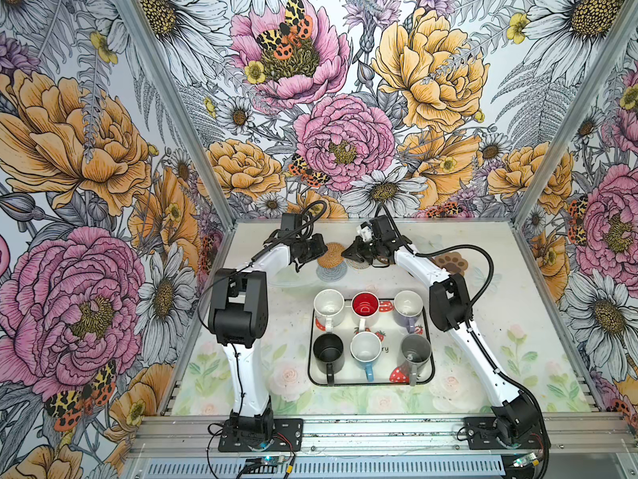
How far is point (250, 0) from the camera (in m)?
0.746
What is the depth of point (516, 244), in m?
1.185
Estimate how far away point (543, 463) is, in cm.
69.6
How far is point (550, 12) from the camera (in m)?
0.766
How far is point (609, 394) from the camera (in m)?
0.827
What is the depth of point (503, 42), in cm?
81.3
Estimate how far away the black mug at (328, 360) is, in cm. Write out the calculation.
Opposite edges: (328, 333), (328, 386)
Physical size ≈ 13.3 cm
Size in the image = 386 − 333 = 53 px
Focal length ≈ 300 px
Distance from the camera = focal length × physical size / size in the image = 300 × 13.3 / 53 = 75.3 cm
